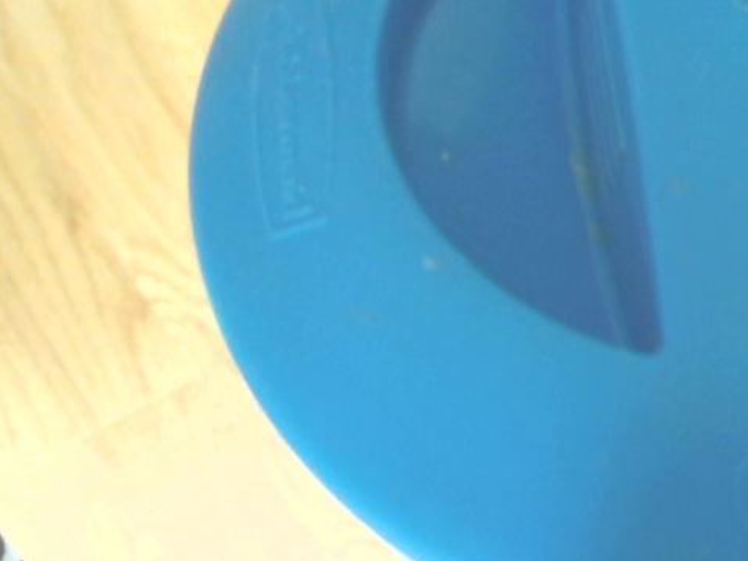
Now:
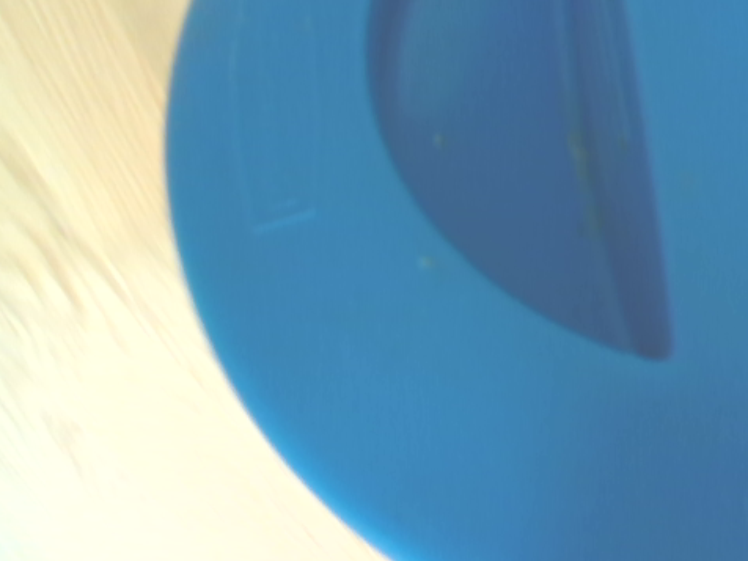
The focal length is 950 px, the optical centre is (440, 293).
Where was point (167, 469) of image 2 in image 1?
out of view
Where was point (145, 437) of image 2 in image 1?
[357, 541]
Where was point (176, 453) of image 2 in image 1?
out of view
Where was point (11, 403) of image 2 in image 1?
[233, 487]
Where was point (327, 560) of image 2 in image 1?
out of view
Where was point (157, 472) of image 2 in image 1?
out of view
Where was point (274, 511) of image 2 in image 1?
out of view
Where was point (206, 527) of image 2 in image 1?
out of view
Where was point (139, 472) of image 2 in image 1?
out of view
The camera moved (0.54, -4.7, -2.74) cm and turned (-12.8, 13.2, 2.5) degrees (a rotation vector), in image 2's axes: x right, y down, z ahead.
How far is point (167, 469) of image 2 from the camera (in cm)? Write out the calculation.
In image 1: out of view, so can't triangulate
Estimated depth: about 44.3 cm
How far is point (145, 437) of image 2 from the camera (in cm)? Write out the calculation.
In image 1: (357, 541)
Lens distortion: small
With the camera's turn undone = (357, 541) rotated by (12.8, -13.2, -2.5) degrees = (140, 337)
Shift in y = 337 - 437 = -100 px
Pixels from centre = 337 - 293 = 44 px
Depth = (focal length * move down - pixels from centre * move ahead) / shift = (950 * (-4.7) - 44 * (-2.74)) / (-100) = (-4465 - (-120.56)) / (-100) = -4344.44 / (-100) = 43.4 cm
